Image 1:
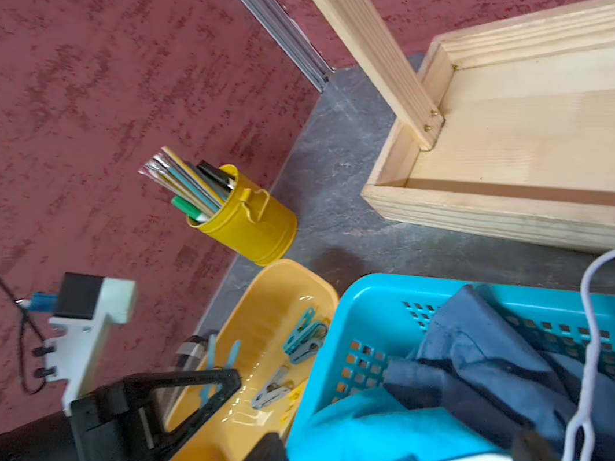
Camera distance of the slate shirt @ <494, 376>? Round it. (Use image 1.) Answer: From the lens, the slate shirt @ <494, 376> is about 21 cm away.
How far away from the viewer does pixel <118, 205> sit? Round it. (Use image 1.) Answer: Pixel <118, 205> is at a depth of 65 cm.
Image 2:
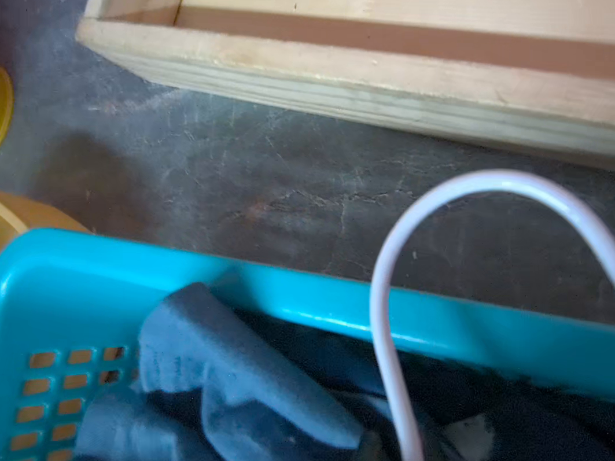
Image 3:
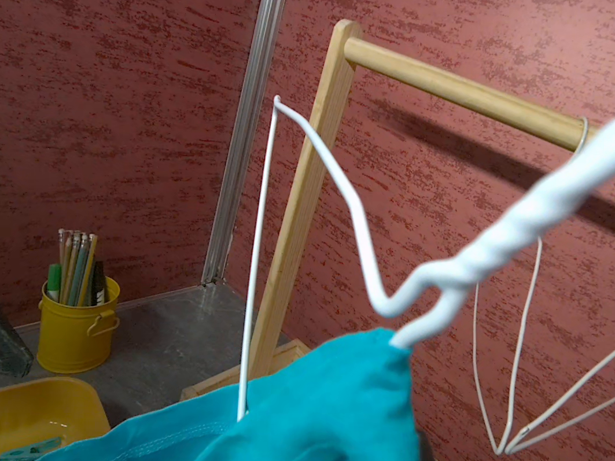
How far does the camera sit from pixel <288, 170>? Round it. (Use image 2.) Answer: Relative to the camera, pixel <288, 170> sits at a depth of 25 cm.
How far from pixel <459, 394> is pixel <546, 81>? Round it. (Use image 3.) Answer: Pixel <546, 81> and pixel <459, 394> sit about 48 cm from each other.
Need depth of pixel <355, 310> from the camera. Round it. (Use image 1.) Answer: The camera is separated from pixel <355, 310> by 31 cm.
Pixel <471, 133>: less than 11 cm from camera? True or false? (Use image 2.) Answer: false
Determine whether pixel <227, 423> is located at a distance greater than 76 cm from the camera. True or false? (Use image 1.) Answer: false
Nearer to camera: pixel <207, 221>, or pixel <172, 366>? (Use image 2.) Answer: Checking pixel <207, 221> against pixel <172, 366>, the one with less depth is pixel <172, 366>.
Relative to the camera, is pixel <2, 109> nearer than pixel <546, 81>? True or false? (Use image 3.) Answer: false
